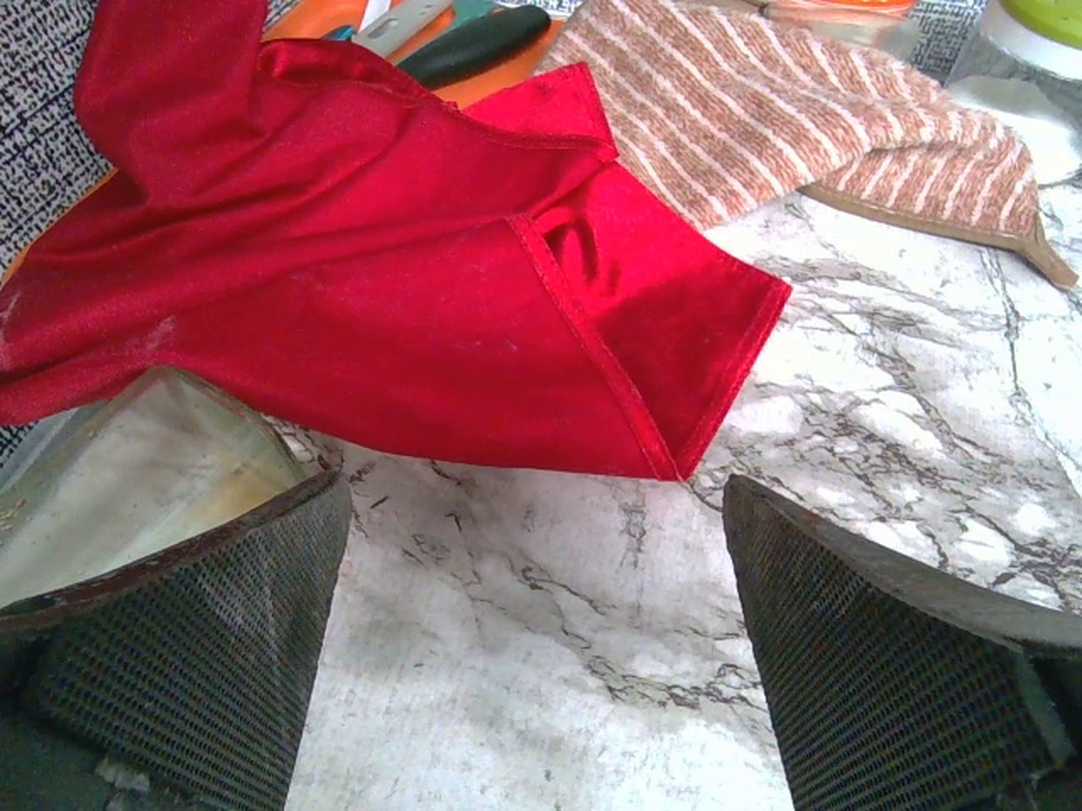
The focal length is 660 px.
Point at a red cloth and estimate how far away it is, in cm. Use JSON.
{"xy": [374, 254], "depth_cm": 23.0}
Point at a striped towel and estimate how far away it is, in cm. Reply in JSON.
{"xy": [795, 120], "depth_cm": 29.0}
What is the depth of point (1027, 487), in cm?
24.6
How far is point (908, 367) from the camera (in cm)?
27.6
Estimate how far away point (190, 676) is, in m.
0.09
